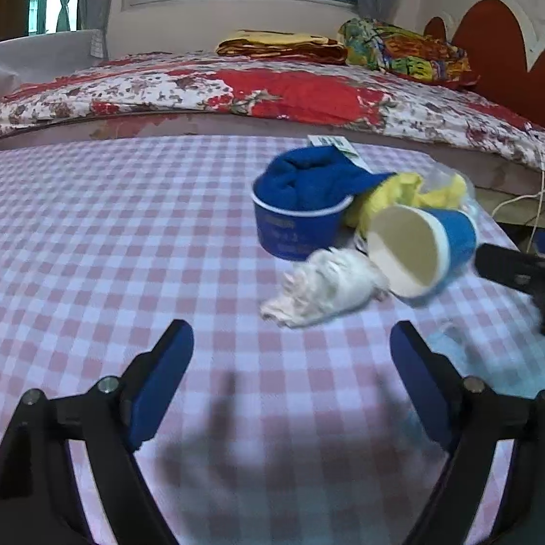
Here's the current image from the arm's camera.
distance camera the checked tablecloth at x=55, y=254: I'd estimate 21.7 centimeters.
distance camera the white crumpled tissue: I'd estimate 17.9 centimeters.
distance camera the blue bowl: I'd estimate 21.9 centimeters.
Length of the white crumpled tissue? Looks like 8.7 centimeters.
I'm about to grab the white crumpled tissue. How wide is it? Something like 4.5 centimeters.
